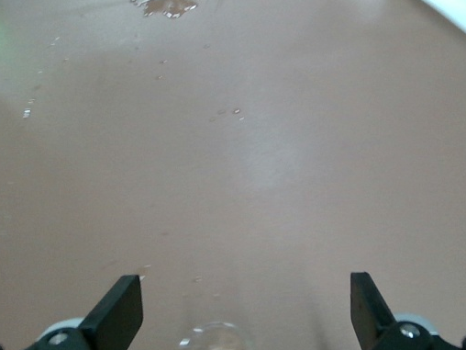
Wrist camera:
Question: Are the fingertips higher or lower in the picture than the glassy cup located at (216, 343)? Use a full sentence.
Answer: In the picture, the fingertips appear higher than the glassy cup located at (216, 343).

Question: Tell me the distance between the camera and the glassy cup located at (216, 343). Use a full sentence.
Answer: The scene depth at the glassy cup located at (216, 343) is 26.5 cm.

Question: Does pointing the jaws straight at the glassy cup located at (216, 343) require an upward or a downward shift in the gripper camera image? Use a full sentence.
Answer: To point straight at the glassy cup located at (216, 343), the robot's hand shifts in its camera picture down.

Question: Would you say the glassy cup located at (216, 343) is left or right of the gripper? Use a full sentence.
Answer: To grasp the glassy cup located at (216, 343), the jaws have to slide left.

